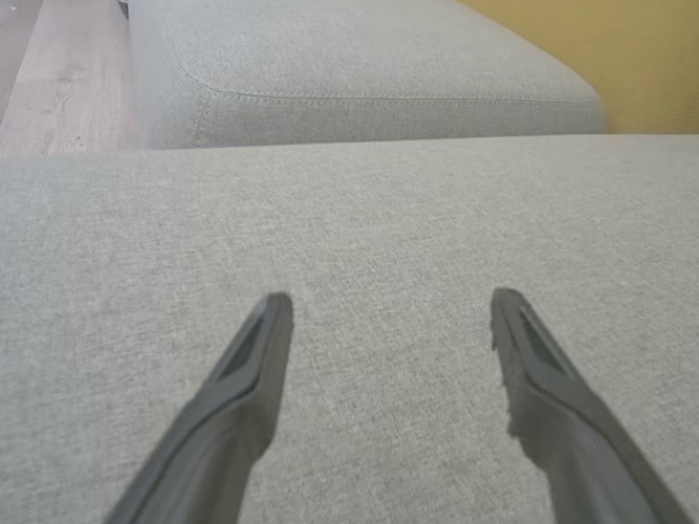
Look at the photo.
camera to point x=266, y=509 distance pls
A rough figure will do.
About 5 inches from the camera.
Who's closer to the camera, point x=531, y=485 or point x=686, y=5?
Point x=531, y=485 sits closer.
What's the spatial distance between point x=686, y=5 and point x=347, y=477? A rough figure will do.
approx 28 inches
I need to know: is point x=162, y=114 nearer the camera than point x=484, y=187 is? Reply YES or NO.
NO
